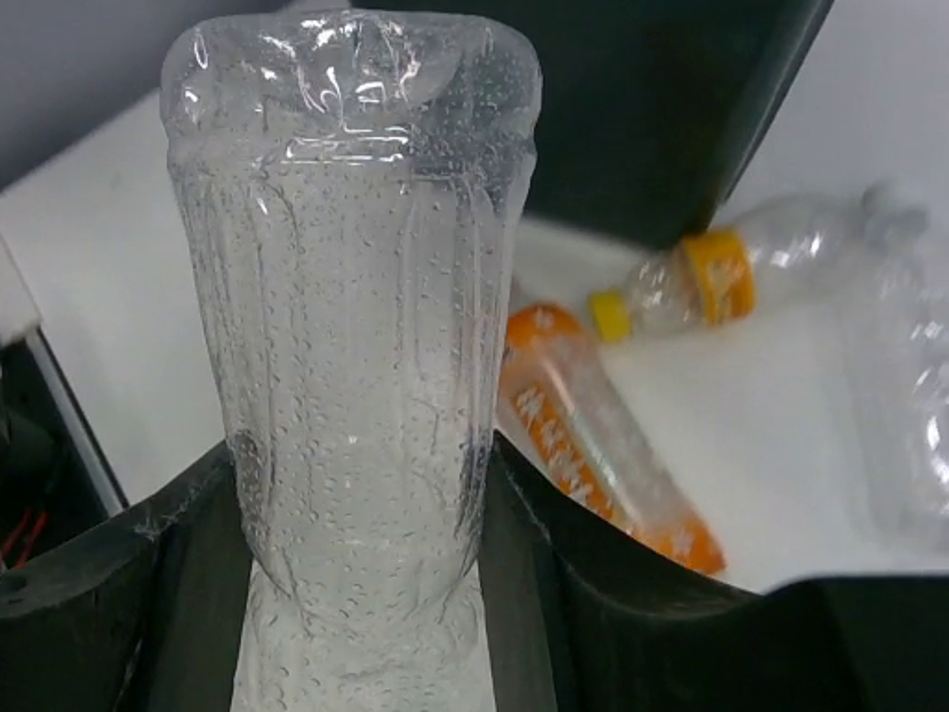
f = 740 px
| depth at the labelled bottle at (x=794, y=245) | 0.423 metres |
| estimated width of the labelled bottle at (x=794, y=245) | 0.056 metres |
